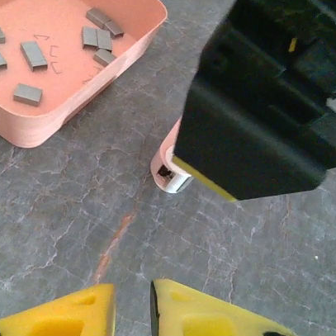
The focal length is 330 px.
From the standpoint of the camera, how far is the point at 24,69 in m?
0.242

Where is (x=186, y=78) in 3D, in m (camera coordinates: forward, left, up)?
(0.315, -0.016, 0.085)

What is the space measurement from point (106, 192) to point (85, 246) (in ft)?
0.134

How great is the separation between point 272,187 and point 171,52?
233mm

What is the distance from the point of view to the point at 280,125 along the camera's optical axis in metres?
0.117

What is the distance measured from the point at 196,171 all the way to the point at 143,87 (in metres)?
0.166

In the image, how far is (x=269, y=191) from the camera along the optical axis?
133mm

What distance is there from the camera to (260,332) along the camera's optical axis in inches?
2.53

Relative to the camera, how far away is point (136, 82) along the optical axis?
286 millimetres

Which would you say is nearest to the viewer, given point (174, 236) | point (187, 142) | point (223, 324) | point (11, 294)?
point (223, 324)

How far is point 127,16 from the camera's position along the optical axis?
301 millimetres

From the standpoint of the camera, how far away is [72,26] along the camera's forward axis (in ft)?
0.946

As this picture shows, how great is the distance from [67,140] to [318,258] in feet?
0.699

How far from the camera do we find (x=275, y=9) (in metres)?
0.097

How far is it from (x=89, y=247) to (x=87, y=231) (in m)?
0.010

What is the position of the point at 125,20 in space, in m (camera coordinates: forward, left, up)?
(0.304, 0.041, 0.138)

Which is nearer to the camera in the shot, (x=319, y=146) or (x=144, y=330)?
(x=319, y=146)

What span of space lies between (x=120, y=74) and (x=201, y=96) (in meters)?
0.187

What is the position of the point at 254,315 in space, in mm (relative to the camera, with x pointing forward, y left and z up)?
(71, -18, -32)

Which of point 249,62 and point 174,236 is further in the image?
point 174,236

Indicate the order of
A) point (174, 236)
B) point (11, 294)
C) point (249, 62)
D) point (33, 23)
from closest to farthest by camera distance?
point (249, 62)
point (11, 294)
point (174, 236)
point (33, 23)

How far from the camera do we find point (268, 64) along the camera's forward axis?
0.340 feet
